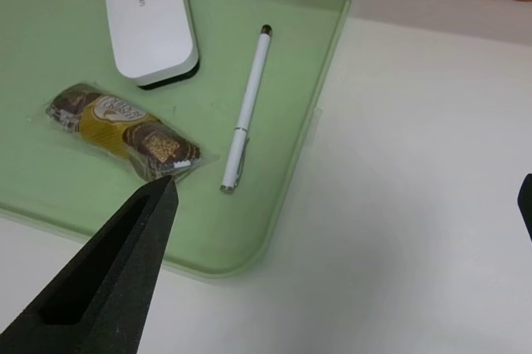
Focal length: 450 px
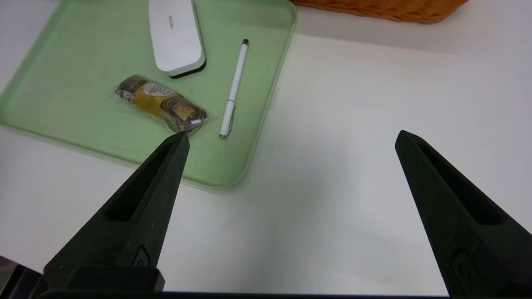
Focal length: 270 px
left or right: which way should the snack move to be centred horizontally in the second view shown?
Right
